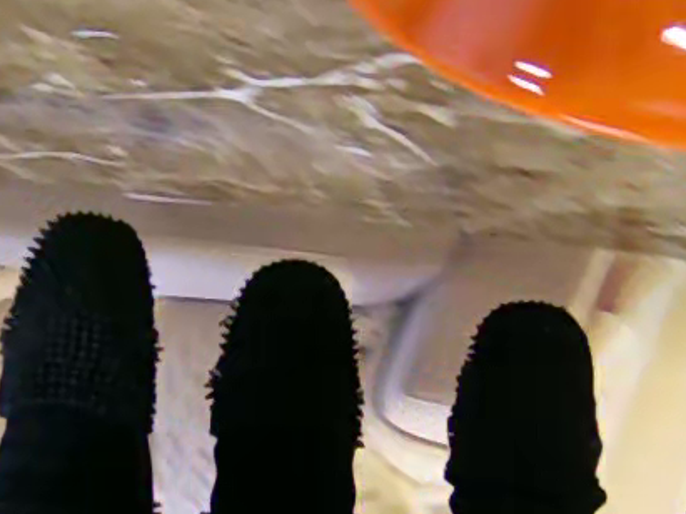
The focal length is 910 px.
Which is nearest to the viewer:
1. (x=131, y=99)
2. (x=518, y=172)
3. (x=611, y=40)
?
(x=611, y=40)

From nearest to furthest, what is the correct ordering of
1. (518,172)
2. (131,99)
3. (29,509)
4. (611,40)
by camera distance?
(29,509), (611,40), (518,172), (131,99)

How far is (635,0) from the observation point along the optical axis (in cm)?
22.8

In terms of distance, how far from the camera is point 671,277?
1.585ft

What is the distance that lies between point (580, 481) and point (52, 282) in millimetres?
69

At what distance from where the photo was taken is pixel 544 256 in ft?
1.693

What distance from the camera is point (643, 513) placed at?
16.65 inches

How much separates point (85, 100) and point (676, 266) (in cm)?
32.5

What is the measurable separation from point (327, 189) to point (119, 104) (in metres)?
0.129

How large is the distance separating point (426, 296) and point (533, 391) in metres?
0.417

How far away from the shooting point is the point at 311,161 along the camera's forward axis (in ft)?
1.680

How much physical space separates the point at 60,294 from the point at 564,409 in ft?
0.210

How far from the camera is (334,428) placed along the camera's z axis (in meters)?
0.110

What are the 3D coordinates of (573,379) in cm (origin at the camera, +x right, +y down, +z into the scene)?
(2.8, 1.6, 11.9)

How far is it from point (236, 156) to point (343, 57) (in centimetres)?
16.8

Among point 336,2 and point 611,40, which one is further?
point 336,2

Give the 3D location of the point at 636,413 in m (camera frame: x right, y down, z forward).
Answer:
(0.137, 0.076, 0.452)

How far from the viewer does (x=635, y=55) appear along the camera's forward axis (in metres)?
0.230

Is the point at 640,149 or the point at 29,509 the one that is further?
the point at 640,149

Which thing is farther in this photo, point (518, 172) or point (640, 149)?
point (518, 172)

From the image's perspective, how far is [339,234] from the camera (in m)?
0.575

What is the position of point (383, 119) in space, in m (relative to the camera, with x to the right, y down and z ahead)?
(0.015, -0.059, 0.428)

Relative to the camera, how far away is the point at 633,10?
0.750 ft
